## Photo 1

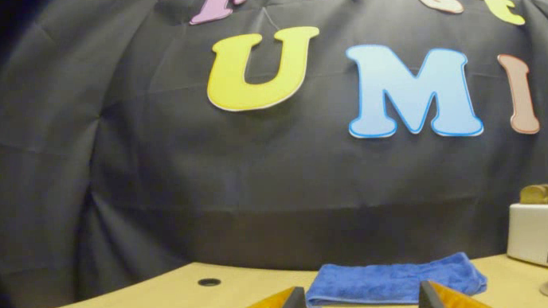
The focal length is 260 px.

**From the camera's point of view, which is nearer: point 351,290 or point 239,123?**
Point 351,290

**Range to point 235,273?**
About 63 cm

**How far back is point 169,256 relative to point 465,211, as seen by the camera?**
About 22 cm

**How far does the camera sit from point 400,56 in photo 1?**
About 64 cm

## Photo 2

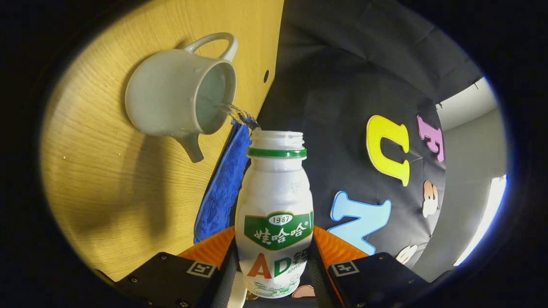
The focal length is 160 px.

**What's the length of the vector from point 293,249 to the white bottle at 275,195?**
About 5 cm

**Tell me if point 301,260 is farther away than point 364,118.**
No

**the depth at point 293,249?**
About 8 cm

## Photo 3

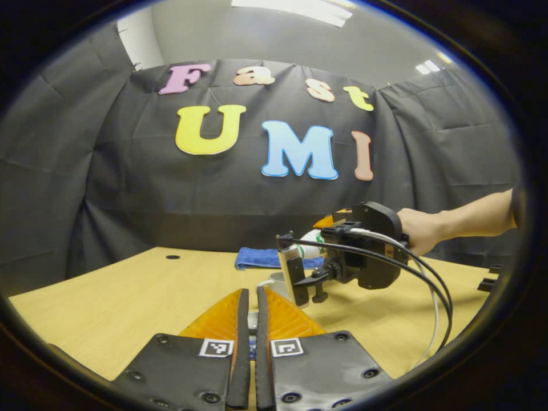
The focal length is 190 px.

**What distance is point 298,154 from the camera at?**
About 84 cm

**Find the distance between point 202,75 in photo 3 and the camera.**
About 78 cm

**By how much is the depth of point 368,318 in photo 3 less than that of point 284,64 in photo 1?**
46 cm

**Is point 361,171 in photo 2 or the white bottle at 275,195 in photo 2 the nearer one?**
The white bottle at 275,195 in photo 2

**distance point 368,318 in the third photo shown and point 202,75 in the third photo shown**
About 141 cm

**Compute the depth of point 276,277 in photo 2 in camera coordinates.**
About 8 cm

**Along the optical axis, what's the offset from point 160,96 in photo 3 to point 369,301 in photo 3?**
About -37 cm

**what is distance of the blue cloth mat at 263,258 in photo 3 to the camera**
About 62 cm

